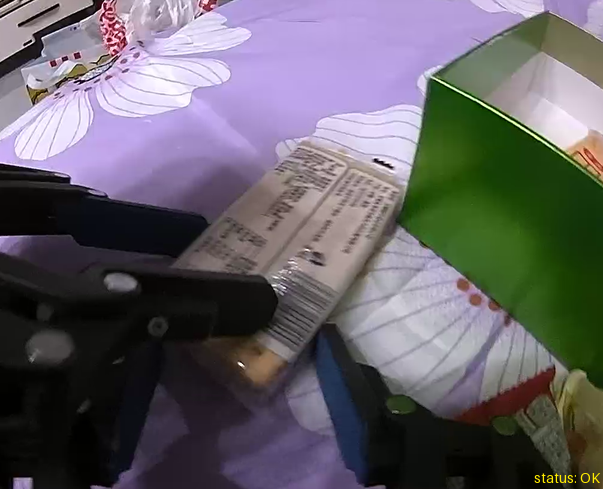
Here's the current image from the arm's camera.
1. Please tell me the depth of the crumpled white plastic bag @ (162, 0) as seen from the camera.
20.3 inches
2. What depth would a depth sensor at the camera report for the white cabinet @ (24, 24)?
45.3 inches
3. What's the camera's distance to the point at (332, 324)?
4.5 inches
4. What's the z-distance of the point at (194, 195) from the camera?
6.2 inches
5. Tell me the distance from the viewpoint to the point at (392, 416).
2.9 inches
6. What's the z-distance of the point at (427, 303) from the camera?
5.2 inches
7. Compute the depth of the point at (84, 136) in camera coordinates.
7.3 inches
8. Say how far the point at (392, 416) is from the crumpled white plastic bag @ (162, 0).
27.4 inches
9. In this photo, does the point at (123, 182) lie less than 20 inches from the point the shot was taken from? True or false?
true
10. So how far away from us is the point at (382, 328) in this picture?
4.9 inches
